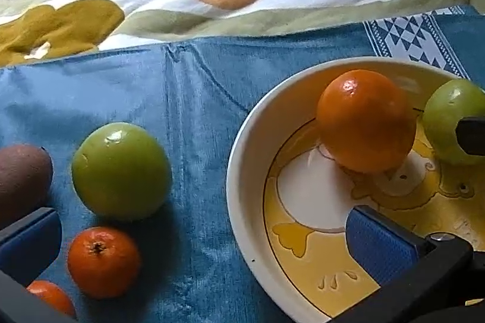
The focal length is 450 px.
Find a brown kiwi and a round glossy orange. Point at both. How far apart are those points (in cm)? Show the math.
Brown kiwi: at (8, 185), depth ≈ 24.3 cm
Round glossy orange: at (364, 113), depth ≈ 23.3 cm
Gap in the image plane ≈ 20.9 cm
Depth gap = 24.3 − 23.3 = 1.0 cm
Straight-line distance = √(gap in the image plane² + depth gap²) = √(20.9² + 1.0²) = 20.9 cm
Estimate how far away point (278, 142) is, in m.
0.273
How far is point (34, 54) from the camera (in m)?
0.704
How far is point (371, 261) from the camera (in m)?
0.120
